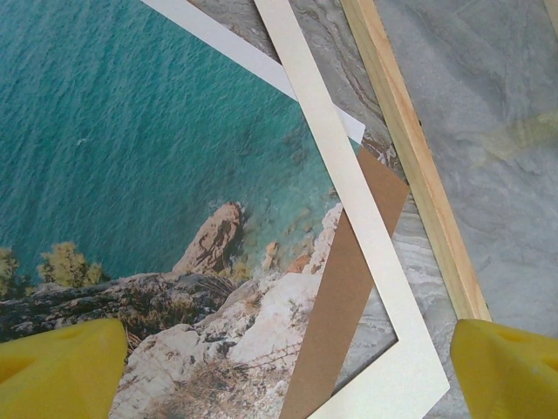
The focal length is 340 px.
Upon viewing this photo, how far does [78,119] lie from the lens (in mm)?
152

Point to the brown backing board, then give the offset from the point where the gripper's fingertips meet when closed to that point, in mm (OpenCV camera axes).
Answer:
(349, 289), offset (38, 12, 109)

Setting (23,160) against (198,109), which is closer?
(23,160)

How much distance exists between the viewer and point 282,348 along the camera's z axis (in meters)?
0.176

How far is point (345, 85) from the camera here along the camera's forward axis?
0.232 meters

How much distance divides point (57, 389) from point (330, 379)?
149mm

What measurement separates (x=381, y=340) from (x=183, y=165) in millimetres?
153

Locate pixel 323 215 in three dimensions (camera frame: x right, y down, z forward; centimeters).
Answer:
(2.4, 0.3, 20.3)

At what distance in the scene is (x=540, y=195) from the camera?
319mm

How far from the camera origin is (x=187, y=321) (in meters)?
0.158

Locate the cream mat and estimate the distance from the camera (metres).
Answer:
(349, 201), 0.213 metres

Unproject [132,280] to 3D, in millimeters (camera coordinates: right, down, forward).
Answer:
(-67, 31, 150)

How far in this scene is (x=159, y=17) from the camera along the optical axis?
17.8 cm

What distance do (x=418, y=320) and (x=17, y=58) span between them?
257mm

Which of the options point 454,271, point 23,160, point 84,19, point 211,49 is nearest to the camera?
point 23,160

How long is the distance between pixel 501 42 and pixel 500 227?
19.5 cm

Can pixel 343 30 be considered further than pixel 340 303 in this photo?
Yes

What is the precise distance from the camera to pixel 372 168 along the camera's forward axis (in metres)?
0.227

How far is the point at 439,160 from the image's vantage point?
0.263m
